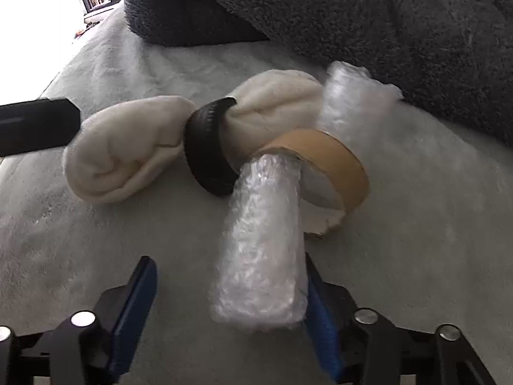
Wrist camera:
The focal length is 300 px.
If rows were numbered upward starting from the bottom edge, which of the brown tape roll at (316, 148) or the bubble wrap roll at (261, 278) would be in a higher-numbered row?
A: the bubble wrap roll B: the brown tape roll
B
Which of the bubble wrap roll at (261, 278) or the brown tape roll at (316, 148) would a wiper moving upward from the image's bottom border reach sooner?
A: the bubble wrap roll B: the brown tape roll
A
